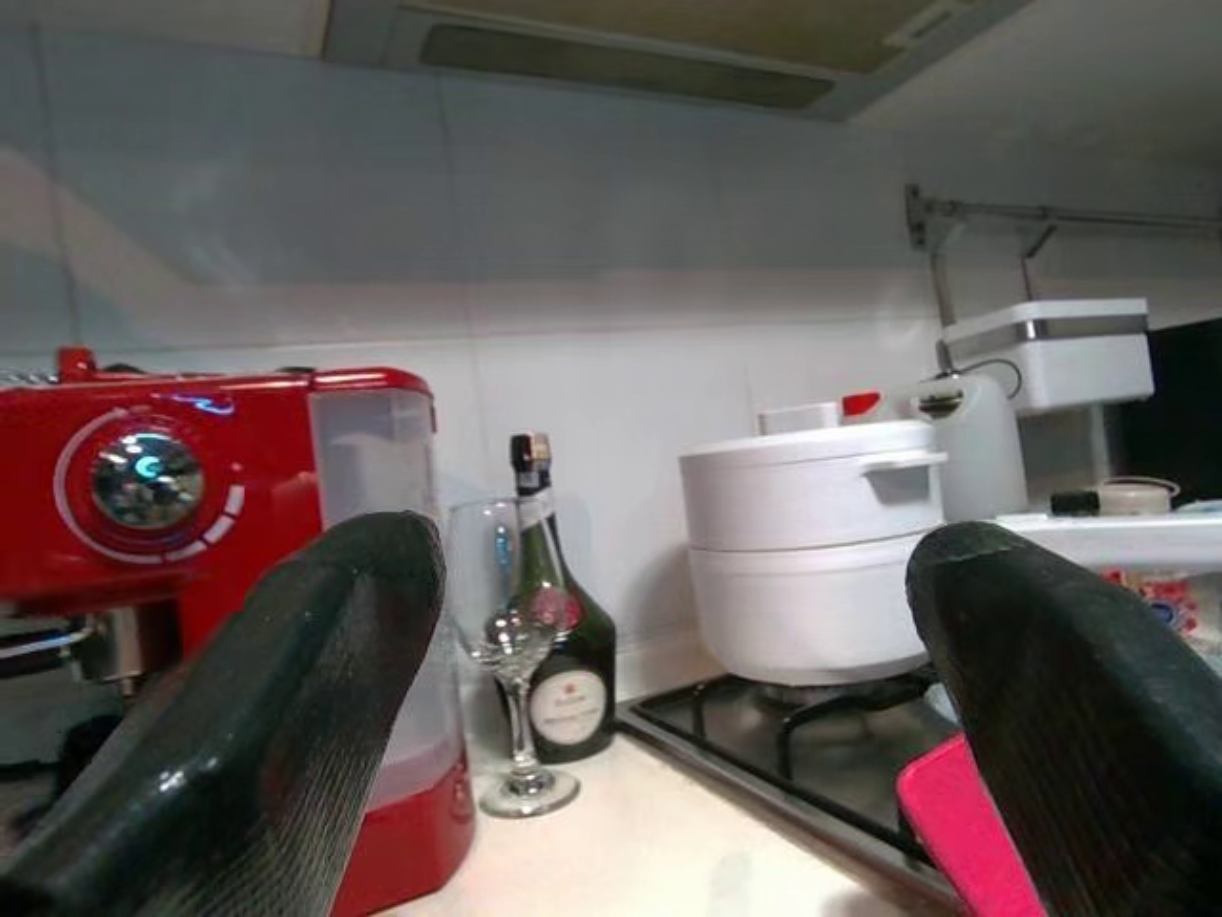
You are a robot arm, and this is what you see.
direction to move the container at (1066,352) to reach the white pot at (816,616), left or right: left
direction to move the red coffee machine at (159,488) to reach the container at (1066,352), left or right: right
Taking the white pot at (816,616) as reference, the dark bottle appears on the left side in the photo.
